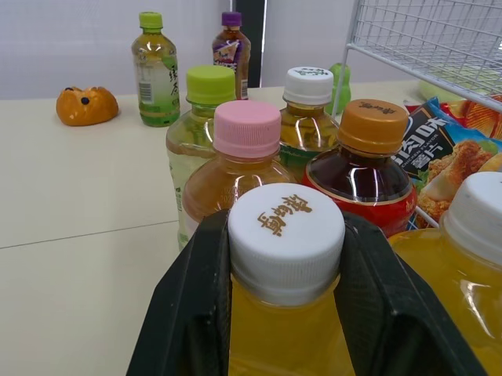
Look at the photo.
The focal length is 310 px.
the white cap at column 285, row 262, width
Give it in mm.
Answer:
28 mm
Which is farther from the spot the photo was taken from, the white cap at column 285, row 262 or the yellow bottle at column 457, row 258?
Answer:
the yellow bottle
